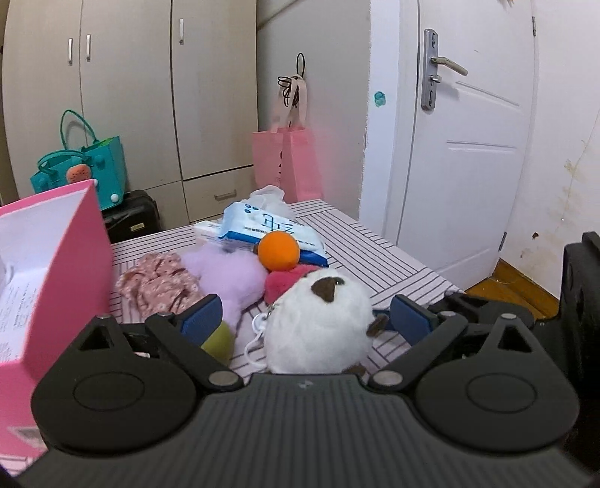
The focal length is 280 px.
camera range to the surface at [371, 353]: 0.210m
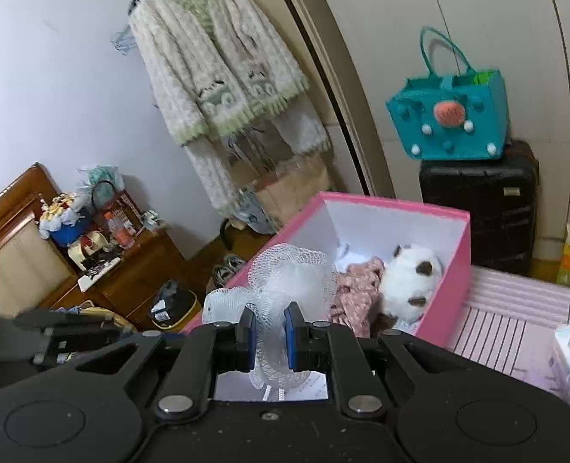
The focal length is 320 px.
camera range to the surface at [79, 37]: 1.067m
